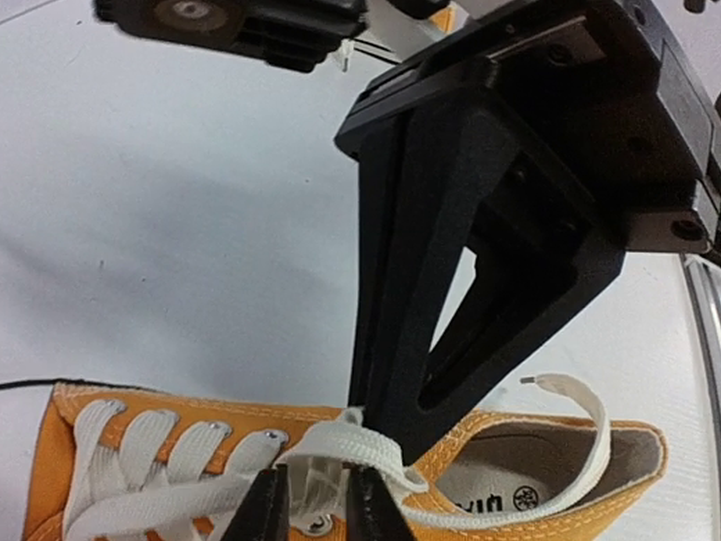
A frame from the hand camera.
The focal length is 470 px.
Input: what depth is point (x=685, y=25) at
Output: 17.5 in
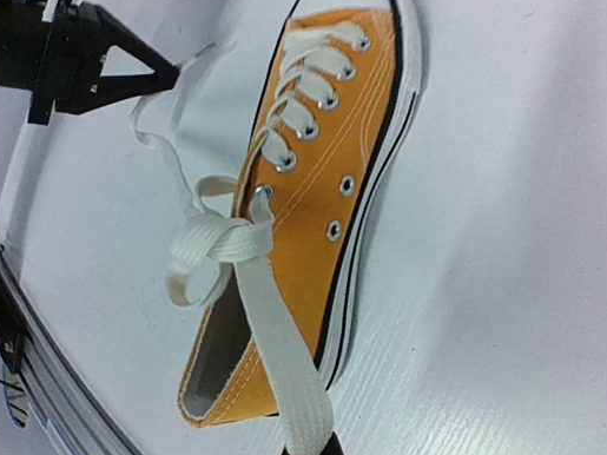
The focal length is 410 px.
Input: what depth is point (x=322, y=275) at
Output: 6.6 in
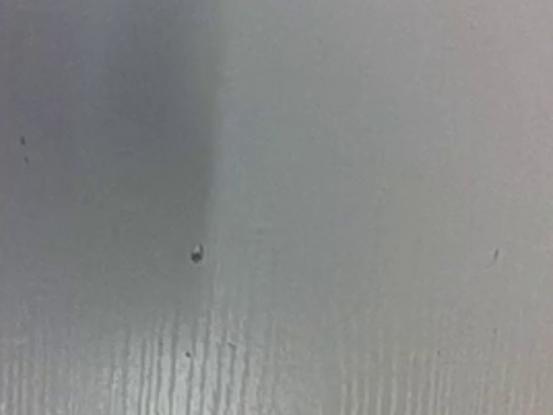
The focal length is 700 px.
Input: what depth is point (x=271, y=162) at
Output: 8.6 in
